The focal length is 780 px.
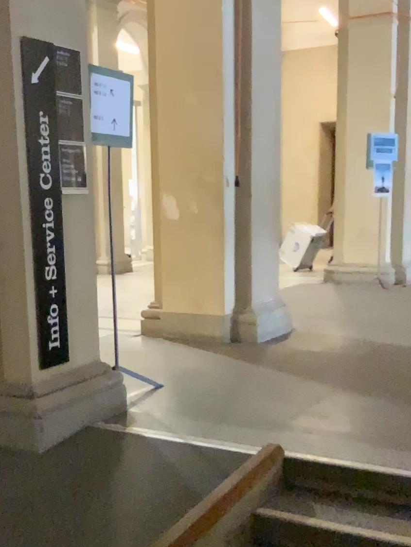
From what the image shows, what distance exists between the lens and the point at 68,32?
3.82 metres

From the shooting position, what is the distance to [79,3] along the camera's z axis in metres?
3.84

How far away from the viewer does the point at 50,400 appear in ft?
11.8

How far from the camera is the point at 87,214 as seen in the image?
3912 millimetres

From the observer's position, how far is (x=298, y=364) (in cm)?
470

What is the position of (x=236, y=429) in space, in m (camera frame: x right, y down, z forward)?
(0.16, 0.78, 3.86)

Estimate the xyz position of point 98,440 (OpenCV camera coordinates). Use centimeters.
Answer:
(-51, 80, 366)

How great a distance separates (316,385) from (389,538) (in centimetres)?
159

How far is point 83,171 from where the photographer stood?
3.89 meters

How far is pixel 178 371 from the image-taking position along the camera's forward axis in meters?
4.67

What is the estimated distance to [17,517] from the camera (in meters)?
2.90

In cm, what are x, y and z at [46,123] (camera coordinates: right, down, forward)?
(-75, -70, 372)

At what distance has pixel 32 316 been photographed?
357 centimetres
